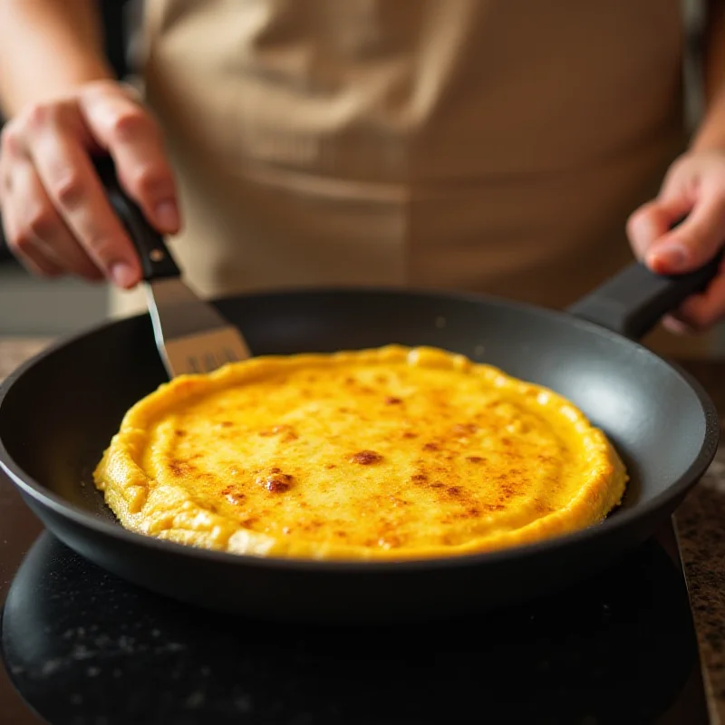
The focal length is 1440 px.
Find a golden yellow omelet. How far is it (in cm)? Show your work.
Location: (359, 458)
Opposite edges: (101, 461), (620, 461)
Span in the image = 620 - 101 = 519 px
Physical span ≈ 21.5 cm
Depth = focal length * physical span / span in the image = 1440 * 21.5 / 519 = 59.7 cm
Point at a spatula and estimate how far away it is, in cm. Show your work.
Location: (173, 298)
Opposite edges: (97, 159), (215, 369)
Span in the image = sqrt((215 - 97)^2 + (369 - 159)^2) = 241 px
Physical span ≈ 11.4 cm
Depth = focal length * physical span / span in the image = 1440 * 11.4 / 241 = 68.1 cm
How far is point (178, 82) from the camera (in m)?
0.81
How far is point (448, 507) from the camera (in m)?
0.56
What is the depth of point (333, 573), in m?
0.47
